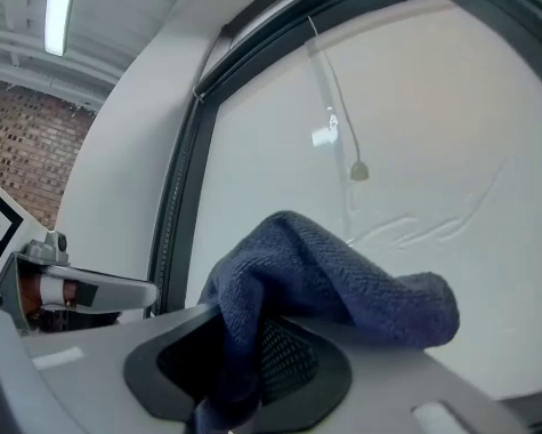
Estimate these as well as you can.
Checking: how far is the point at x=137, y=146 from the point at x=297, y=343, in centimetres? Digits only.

62.0

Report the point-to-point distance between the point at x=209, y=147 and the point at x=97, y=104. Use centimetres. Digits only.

186.1

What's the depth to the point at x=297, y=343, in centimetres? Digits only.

6.6

